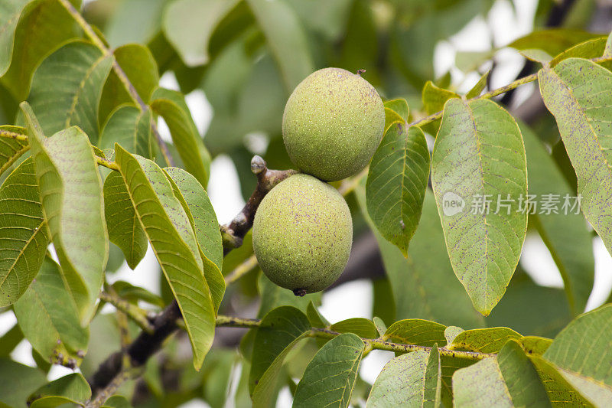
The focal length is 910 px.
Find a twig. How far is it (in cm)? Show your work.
Location: (366, 341)
Opposite edges: (216, 320), (494, 354)
Size in the image = √((494 - 216)² + (354 - 320)²) = 280 px
Actual size ≈ 11.8 cm
Depth = focal length · actual size / size in the image = 910 · 11.8 / 280 = 38.4 cm
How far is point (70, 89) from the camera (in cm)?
47.3
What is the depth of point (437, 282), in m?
0.501
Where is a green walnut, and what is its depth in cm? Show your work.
Location: (303, 235)
Opposite edges: (303, 174), (303, 295)
Size in the image = 295 - 174 = 121 px
Actual size ≈ 5.0 cm
Depth = focal length · actual size / size in the image = 910 · 5.0 / 121 = 37.6 cm
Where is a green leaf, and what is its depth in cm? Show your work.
Location: (171, 246)
Opposite edges: (118, 145), (209, 347)
Size in the image = √((209 - 118)² + (347 - 145)²) = 222 px
Actual size ≈ 8.3 cm
Depth = focal length · actual size / size in the image = 910 · 8.3 / 222 = 34.0 cm
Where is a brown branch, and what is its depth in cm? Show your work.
Location: (252, 203)
Opposite edges: (223, 254), (271, 170)
Size in the image = √((271 - 223)² + (254 - 170)²) = 97 px
Actual size ≈ 4.2 cm
Depth = focal length · actual size / size in the image = 910 · 4.2 / 97 = 39.4 cm
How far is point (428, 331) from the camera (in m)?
0.388
